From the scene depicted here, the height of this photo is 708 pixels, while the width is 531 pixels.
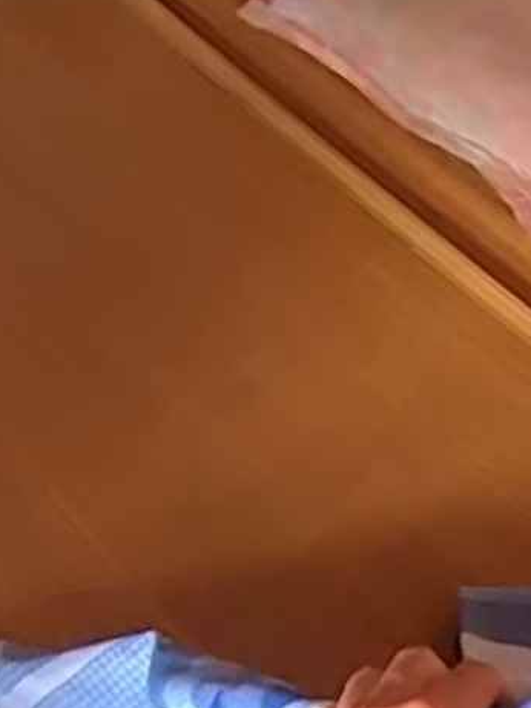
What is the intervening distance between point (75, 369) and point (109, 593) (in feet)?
0.836

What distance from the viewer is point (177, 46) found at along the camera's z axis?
1.532 m

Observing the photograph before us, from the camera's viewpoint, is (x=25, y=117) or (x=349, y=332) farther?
(x=25, y=117)

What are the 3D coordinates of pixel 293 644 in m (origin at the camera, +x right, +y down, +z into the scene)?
(0.025, 0.265, 1.035)

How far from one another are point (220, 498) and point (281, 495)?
6.1cm

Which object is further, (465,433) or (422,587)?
(465,433)

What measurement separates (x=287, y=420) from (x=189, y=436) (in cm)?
9.9

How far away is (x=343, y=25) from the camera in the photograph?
148.8 centimetres

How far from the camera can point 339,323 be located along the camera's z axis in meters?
1.246

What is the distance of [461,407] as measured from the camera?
1177mm

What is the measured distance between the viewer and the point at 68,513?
3.699 feet

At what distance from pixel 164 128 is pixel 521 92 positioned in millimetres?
436

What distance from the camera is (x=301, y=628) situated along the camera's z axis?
1039 millimetres

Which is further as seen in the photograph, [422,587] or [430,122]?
[430,122]

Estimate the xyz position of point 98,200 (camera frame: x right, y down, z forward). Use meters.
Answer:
(-0.195, -0.180, 1.410)

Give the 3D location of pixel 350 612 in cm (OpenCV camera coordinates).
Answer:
(7.8, 23.7, 104.3)

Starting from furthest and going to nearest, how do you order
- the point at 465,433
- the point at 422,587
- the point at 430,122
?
1. the point at 430,122
2. the point at 465,433
3. the point at 422,587

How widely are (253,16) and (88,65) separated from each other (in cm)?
22.4

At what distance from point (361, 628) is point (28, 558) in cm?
32.5

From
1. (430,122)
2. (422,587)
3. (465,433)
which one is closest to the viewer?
(422,587)

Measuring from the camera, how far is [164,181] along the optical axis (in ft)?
4.643

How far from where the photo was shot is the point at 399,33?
1462 mm

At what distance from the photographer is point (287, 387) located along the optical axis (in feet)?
3.901
